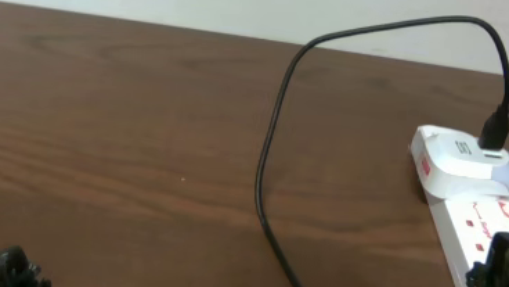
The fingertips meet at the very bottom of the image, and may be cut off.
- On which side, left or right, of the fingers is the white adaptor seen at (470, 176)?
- Going by the photo, right.
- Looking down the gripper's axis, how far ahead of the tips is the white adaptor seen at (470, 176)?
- 21.6 cm along the approach axis.
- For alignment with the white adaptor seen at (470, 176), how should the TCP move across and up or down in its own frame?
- You'd move 16.6 cm right and 10.8 cm down.
